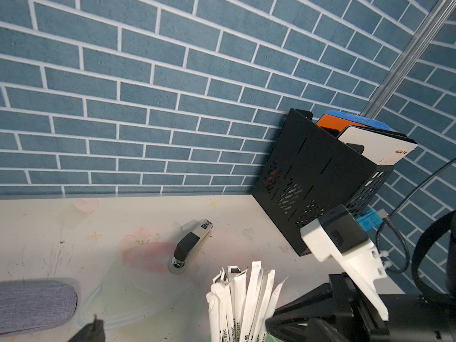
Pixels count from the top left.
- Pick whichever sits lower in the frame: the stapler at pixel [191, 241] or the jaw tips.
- The jaw tips are lower in the frame.
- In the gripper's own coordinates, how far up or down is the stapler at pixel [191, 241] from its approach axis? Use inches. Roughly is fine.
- Move the gripper 7 in down.
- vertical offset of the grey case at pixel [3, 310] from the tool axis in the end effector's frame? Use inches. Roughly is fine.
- It's 7 in down in the gripper's frame.
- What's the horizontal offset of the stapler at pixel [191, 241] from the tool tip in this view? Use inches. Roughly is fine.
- Close to 1 in to the left.
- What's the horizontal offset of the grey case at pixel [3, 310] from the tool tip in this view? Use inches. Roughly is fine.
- Close to 11 in to the left.
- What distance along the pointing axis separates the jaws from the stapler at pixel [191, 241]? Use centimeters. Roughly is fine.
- About 29 cm.
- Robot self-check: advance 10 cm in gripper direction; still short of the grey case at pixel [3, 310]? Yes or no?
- Yes.
